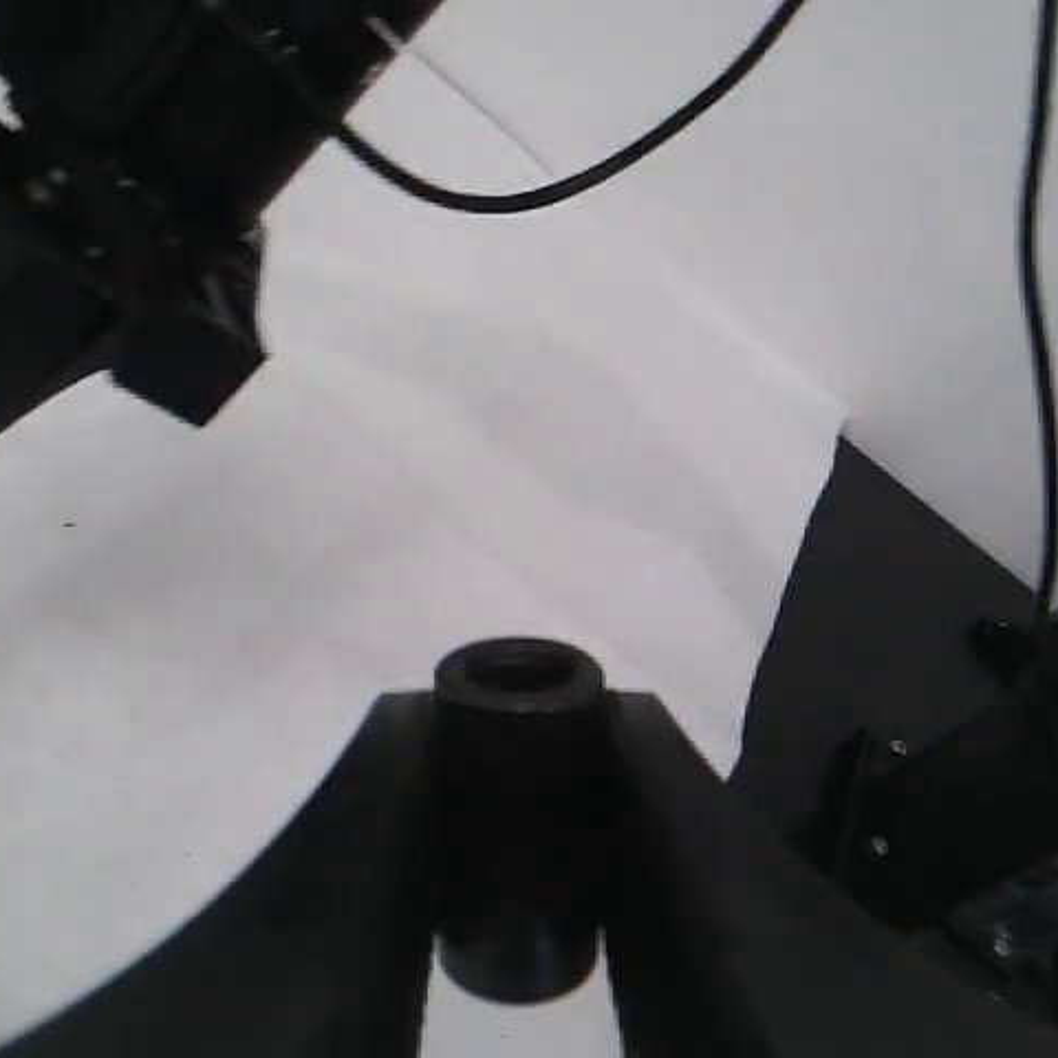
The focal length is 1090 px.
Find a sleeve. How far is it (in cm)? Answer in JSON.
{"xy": [516, 847], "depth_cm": 10.4}
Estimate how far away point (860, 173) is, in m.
0.68
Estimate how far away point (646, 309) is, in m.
0.73
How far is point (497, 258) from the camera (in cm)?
67.3
